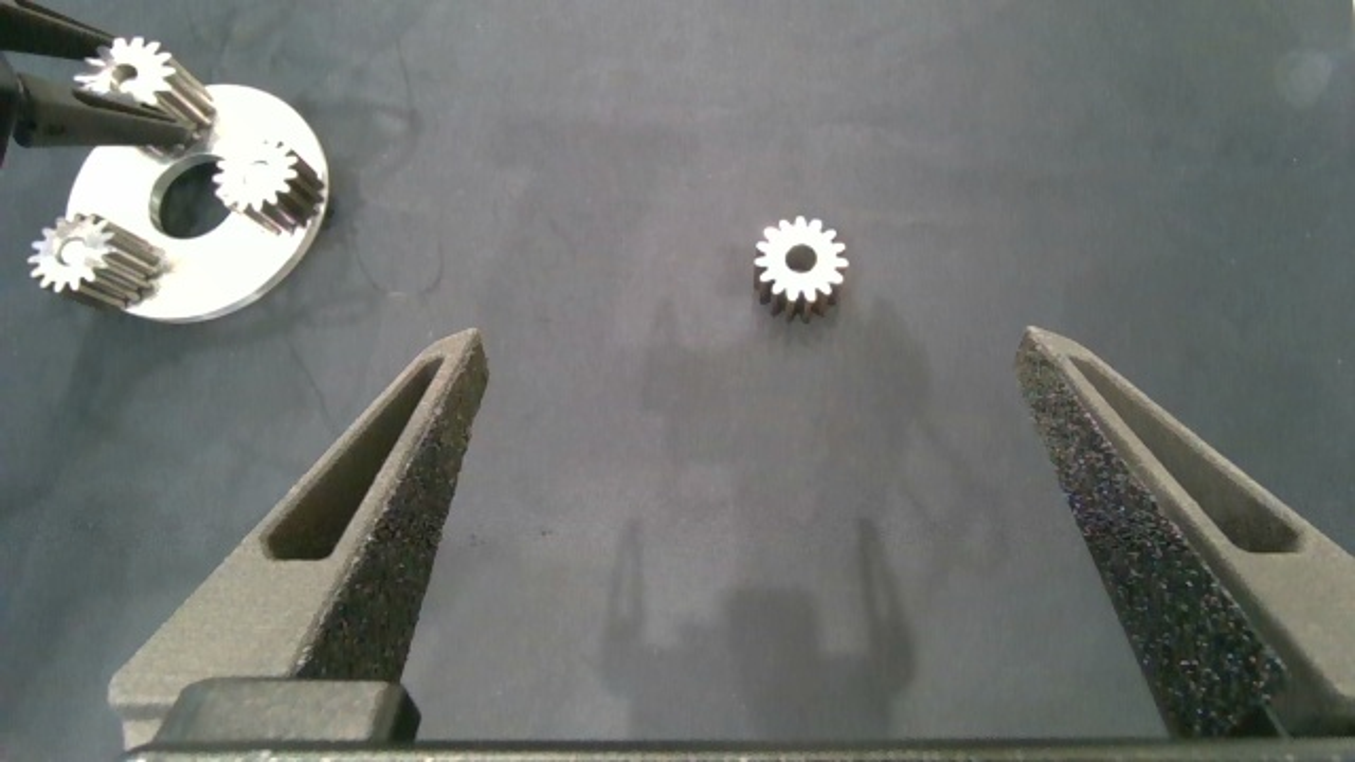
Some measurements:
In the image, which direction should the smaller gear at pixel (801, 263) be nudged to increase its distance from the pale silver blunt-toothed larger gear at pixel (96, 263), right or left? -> Right
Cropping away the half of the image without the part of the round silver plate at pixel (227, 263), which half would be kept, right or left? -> Left
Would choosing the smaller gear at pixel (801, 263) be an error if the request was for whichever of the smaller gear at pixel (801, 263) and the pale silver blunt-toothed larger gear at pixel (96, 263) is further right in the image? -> No
